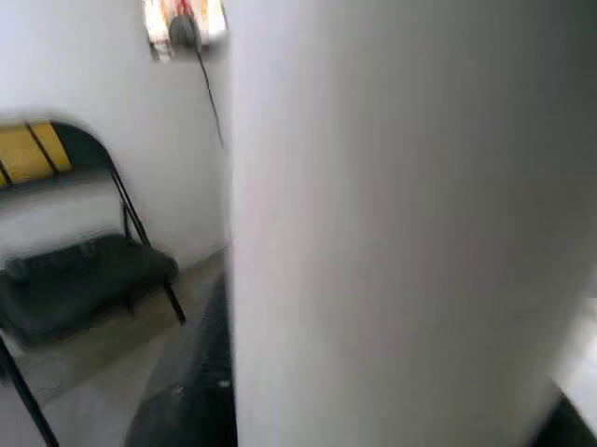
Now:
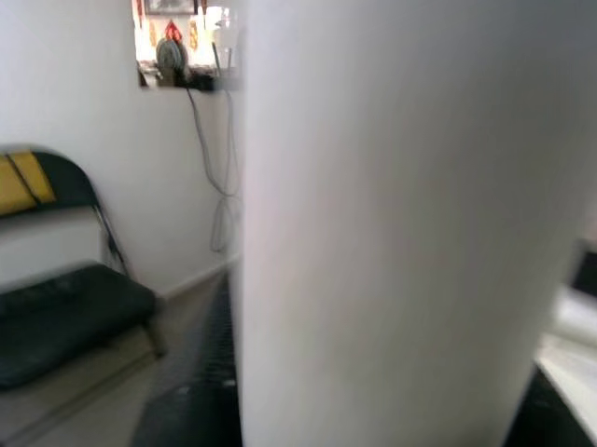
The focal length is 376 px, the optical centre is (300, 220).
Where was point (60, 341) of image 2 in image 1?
[80, 302]
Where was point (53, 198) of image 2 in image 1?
[70, 167]
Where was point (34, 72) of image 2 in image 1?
[48, 40]
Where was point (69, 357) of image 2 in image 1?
[89, 316]
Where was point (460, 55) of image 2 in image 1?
out of view
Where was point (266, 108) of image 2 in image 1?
out of view
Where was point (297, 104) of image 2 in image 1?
out of view
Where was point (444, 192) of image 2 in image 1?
out of view
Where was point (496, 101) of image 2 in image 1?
out of view
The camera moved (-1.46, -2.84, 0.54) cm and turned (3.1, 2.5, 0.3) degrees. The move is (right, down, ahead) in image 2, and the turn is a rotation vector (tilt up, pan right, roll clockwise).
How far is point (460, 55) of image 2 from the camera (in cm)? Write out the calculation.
In image 1: out of view, so can't triangulate
Depth ≈ 5.1 cm
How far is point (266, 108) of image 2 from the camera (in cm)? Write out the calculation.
In image 1: out of view, so can't triangulate
Depth ≈ 5.5 cm
